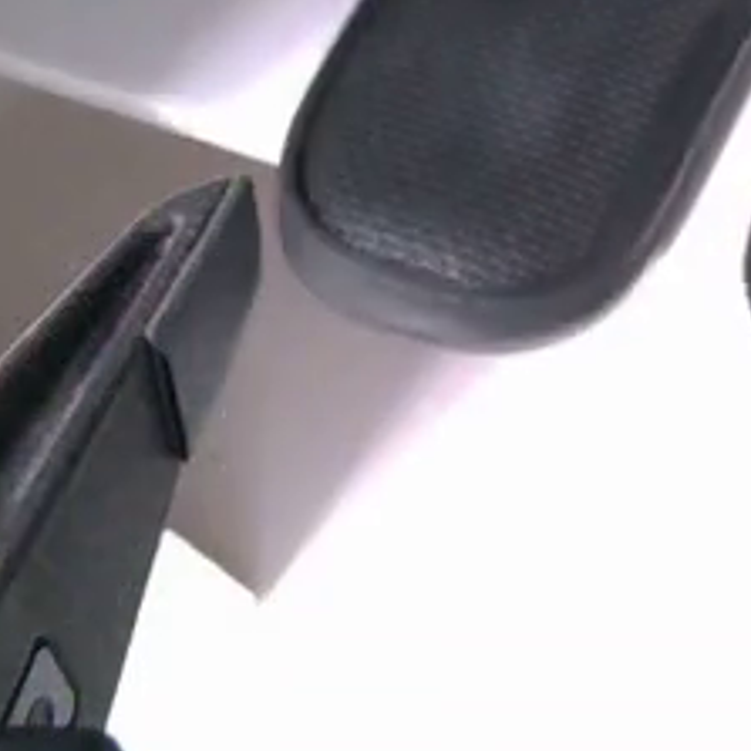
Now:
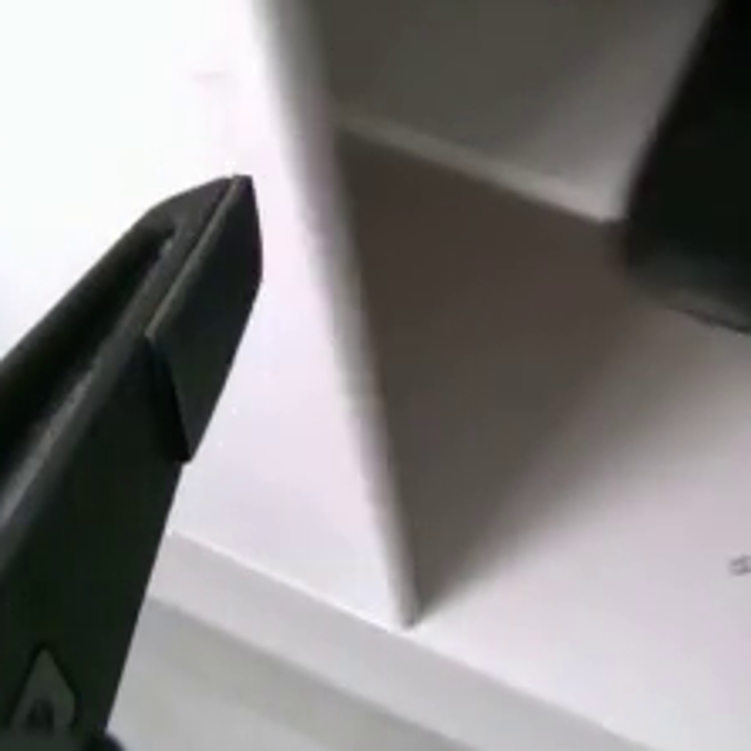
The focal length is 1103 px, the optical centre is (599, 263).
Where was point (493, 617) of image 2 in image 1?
[329, 618]
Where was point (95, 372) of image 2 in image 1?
on the gripper
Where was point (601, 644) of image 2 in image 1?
[455, 646]
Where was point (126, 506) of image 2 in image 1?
on the gripper
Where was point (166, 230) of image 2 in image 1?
on the gripper
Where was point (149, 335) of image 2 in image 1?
on the gripper
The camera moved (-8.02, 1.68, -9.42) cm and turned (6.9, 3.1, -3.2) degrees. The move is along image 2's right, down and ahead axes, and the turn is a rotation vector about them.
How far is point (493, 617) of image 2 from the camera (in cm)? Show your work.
In image 1: (329, 618)
Lens distortion: small
Corrected for the turn = (329, 618) rotated by (-6.9, -3.1, 3.2) degrees = (226, 760)
Shift in x = 226 - 493 = -267 px
Pixels from centre = 226 - 599 = -373 px
Depth = (focal length × move right - pixels from centre × move ahead) / shift = (1103 × (-8.02) - (-373) × (-9.42)) / (-267) = (-8846.06 - 3513.66) / (-267) = -12359.72 / (-267) = 46.3 cm
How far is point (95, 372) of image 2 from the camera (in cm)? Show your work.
In image 1: it moves with the camera, so can't triangulate
Depth by eye ≈ 9.1 cm
